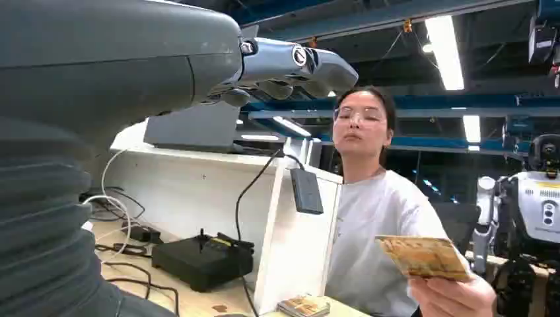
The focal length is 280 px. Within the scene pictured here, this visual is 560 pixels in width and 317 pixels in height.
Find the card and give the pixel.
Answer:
(422, 256)

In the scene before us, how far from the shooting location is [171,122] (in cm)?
74.8
